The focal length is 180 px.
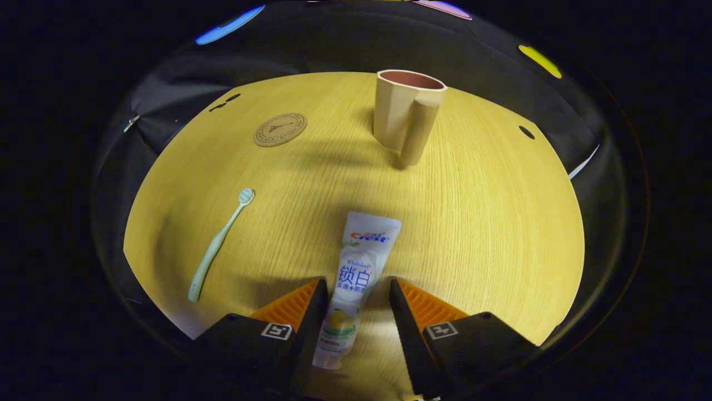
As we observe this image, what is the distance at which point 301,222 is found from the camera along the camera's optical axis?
17.2 cm

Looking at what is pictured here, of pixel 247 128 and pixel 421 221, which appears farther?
pixel 247 128

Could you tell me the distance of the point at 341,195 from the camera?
7.32 inches

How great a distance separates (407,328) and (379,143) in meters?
0.226

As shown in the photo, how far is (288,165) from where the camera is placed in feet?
0.682

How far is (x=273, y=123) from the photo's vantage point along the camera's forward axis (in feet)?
0.841

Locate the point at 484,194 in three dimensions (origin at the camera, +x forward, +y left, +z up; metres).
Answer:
(0.184, -0.160, 0.016)

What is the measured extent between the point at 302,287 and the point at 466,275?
153mm

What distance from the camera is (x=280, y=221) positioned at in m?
0.173

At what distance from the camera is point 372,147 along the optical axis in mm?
219

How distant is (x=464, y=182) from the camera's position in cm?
19.2

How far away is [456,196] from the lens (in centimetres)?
18.3

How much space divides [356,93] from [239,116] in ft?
0.864

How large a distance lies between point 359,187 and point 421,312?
14.7 cm

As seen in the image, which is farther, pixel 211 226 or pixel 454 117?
pixel 454 117

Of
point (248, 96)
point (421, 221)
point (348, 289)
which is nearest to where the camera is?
point (348, 289)

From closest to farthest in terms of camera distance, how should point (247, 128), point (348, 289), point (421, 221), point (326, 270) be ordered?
1. point (348, 289)
2. point (326, 270)
3. point (421, 221)
4. point (247, 128)

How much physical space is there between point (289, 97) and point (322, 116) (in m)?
0.148

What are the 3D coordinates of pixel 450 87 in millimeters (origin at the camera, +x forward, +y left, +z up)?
(347, -264, 377)

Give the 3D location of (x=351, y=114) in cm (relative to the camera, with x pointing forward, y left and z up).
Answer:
(25.8, 0.9, 16.9)

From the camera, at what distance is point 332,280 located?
14.6cm

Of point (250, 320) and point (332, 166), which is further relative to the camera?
point (332, 166)

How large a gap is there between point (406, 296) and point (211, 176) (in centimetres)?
30.5
